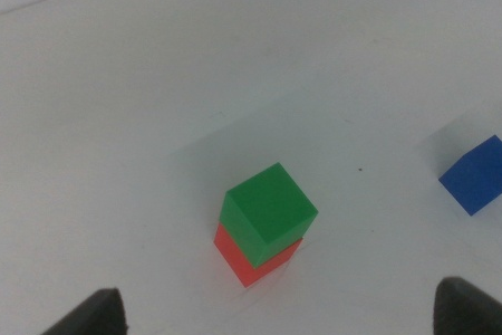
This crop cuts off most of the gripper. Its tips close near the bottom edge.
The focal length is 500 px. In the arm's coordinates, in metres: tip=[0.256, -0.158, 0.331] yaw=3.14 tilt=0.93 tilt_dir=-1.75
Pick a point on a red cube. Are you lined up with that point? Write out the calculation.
Red cube: pixel (243, 258)
Where the gripper would land if it went straight down: below the image
Gap right in the image ≈ 0.031 m
Gap up in the image ≈ 0.131 m
Image right, in the arm's axes = (cos(yaw), sin(yaw)) = (cos(3.14), sin(3.14)) = (-1.000, 0.002)
Image up, in the arm's axes = (-sin(yaw), cos(yaw)) = (-0.002, -1.000)
Move = gap right × image right + gap up × image up = 0.031 × (-1.000, 0.002) + 0.131 × (-0.002, -1.000) = (-0.031, -0.131) m
New position = tip + move = (0.256, -0.158) + (-0.031, -0.131) = (0.225, -0.289) m
Length of the move = √((-0.031)² + (-0.131)²) = 0.135 m
Lined up (within 0.02 m)? 0.135 ≥ 0.02, so no
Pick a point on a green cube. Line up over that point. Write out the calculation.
Green cube: pixel (269, 209)
Where the gripper would land if it went straight down: below the image
Gap right in the image ≈ 0.039 m
Gap up in the image ≈ 0.140 m
Image right, in the arm's axes = (cos(yaw), sin(yaw)) = (cos(3.14), sin(3.14)) = (-1.000, 0.002)
Image up, in the arm's axes = (-sin(yaw), cos(yaw)) = (-0.002, -1.000)
Move = gap right × image right + gap up × image up = 0.039 × (-1.000, 0.002) + 0.140 × (-0.002, -1.000) = (-0.039, -0.140) m
New position = tip + move = (0.256, -0.158) + (-0.039, -0.140) = (0.217, -0.298) m
Length of the move = √((-0.039)² + (-0.140)²) = 0.145 m
Lined up to begin with (within 0.02 m)? 0.145 ≥ 0.02, so no
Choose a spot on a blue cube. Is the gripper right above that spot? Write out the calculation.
Blue cube: pixel (482, 175)
Where the gripper would land if it went straight down: below the image
Gap right in the image ≈ 0.262 m
Gap up in the image ≈ 0.227 m
Image right, in the arm's axes = (cos(yaw), sin(yaw)) = (cos(3.14), sin(3.14)) = (-1.000, 0.002)
Image up, in the arm's axes = (-sin(yaw), cos(yaw)) = (-0.002, -1.000)
Move = gap right × image right + gap up × image up = 0.262 × (-1.000, 0.002) + 0.227 × (-0.002, -1.000) = (-0.262, -0.226) m
New position = tip + move = (0.256, -0.158) + (-0.262, -0.226) = (-0.006, -0.384) m
Length of the move = √((-0.262)² + (-0.226)²) = 0.346 m
Lined up (within 0.02 m)? 0.346 ≥ 0.02, so no
